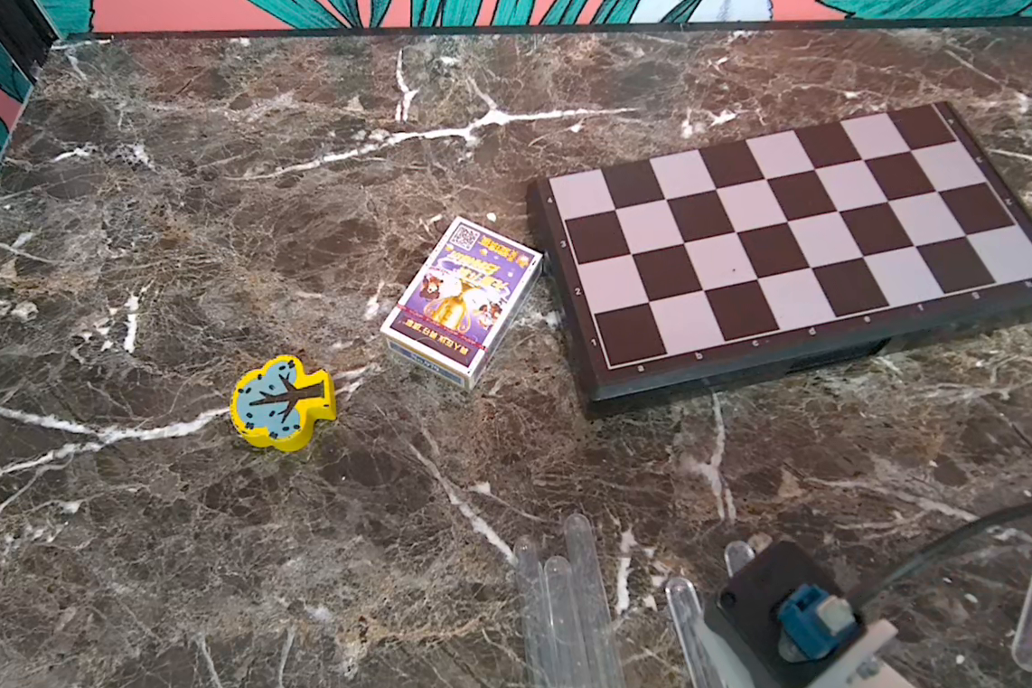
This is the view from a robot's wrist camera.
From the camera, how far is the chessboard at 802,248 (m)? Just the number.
0.348
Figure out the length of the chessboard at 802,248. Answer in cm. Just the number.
27.9
